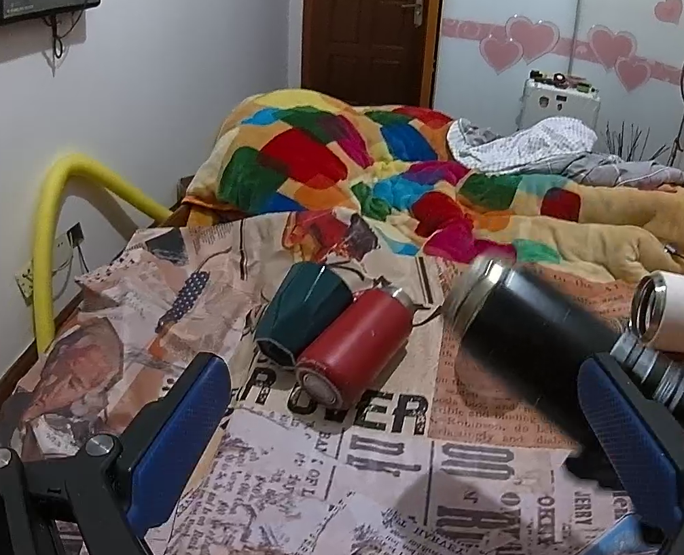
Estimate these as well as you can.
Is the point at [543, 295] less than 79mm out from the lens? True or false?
False.
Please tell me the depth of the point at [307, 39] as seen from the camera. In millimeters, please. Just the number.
2571
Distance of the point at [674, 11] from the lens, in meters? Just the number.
1.312
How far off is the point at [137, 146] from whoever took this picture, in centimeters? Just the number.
142.1
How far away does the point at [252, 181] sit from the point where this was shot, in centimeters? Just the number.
77.1
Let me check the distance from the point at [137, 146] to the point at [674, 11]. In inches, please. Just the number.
104.6
